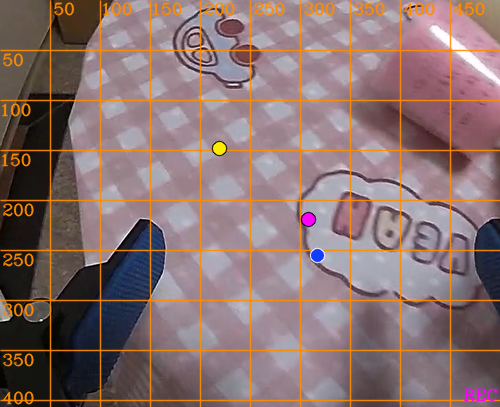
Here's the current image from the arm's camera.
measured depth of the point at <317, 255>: 18 centimeters
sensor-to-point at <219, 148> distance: 20 centimeters
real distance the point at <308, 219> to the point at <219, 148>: 5 centimeters
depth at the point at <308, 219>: 19 centimeters
